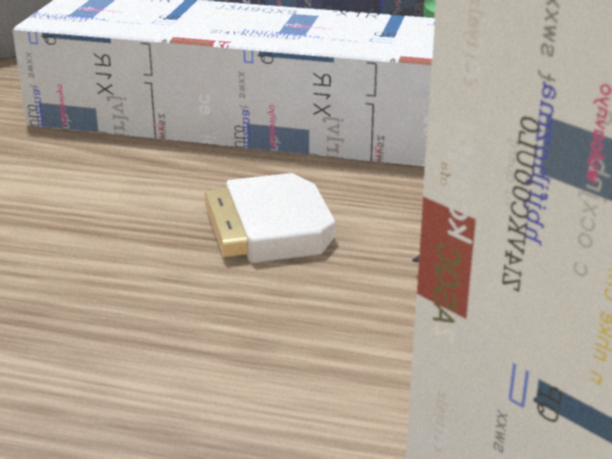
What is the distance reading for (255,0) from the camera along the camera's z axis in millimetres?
460

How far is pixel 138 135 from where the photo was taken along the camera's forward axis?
1.280 feet

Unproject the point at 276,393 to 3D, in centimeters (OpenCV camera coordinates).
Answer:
(-0.7, 4.1, 26.1)

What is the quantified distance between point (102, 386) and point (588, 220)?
0.15 metres

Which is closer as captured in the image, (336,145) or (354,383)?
(354,383)

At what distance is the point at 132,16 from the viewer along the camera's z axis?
0.39 meters

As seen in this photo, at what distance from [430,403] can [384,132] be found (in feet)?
0.62

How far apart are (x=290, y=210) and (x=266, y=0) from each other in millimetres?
161

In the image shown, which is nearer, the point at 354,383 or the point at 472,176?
the point at 472,176

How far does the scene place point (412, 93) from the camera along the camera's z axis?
1.170 ft

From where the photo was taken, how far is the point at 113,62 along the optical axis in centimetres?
37.8

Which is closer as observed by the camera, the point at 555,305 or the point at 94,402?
the point at 555,305

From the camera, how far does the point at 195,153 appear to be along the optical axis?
1.246 ft

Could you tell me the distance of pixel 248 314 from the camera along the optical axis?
0.954ft

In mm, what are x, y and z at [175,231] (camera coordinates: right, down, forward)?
(-41, 1, 330)

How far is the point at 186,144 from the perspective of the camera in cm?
38.6

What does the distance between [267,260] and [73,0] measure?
158 millimetres
